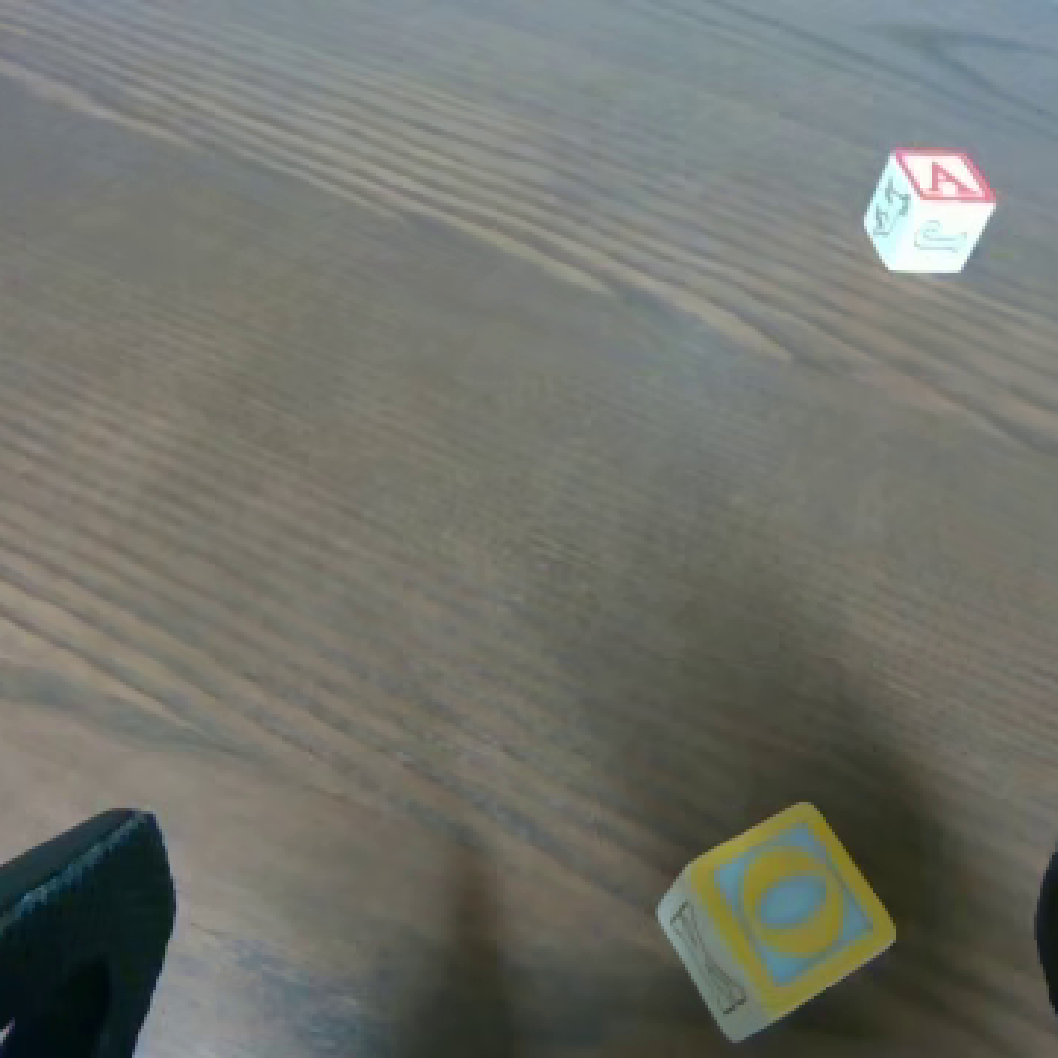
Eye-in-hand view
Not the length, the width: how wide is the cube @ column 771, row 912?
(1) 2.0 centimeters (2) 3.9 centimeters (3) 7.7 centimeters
2

